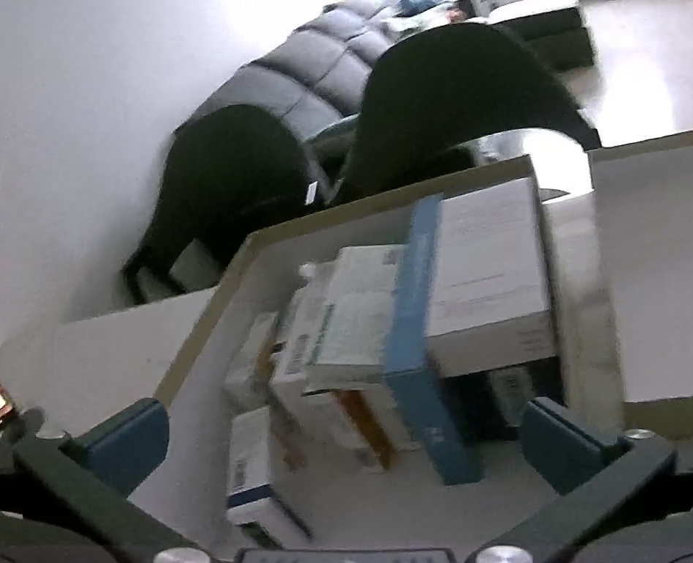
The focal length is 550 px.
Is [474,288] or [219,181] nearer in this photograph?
[474,288]

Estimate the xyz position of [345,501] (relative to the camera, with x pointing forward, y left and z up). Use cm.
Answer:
(34.6, 0.1, -14.7)

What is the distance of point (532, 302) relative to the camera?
0.835 feet

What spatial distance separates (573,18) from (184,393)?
2.959 meters

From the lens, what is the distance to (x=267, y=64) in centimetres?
188.8

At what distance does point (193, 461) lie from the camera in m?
0.341

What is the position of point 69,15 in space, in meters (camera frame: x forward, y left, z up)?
(1.163, 0.716, 0.683)

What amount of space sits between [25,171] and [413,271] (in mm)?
1020

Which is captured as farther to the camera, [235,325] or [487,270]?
[235,325]

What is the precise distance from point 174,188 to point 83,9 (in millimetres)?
569

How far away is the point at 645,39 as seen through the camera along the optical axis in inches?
107.49

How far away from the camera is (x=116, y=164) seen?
1275 mm

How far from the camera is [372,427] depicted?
1.121 ft

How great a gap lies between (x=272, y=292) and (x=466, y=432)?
22.6cm

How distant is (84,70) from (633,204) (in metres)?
1.281

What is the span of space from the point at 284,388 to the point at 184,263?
1157 millimetres

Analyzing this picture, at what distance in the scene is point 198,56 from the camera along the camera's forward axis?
1.672 m

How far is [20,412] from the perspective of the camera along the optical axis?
2.088ft

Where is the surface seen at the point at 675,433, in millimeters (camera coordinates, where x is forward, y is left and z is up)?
(270, -192, -89)

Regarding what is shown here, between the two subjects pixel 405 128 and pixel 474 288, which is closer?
pixel 474 288

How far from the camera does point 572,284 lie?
417mm

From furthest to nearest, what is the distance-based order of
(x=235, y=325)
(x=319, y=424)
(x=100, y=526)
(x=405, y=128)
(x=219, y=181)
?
1. (x=219, y=181)
2. (x=405, y=128)
3. (x=235, y=325)
4. (x=319, y=424)
5. (x=100, y=526)

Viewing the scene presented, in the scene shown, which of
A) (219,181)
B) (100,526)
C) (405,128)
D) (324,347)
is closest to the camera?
(100,526)
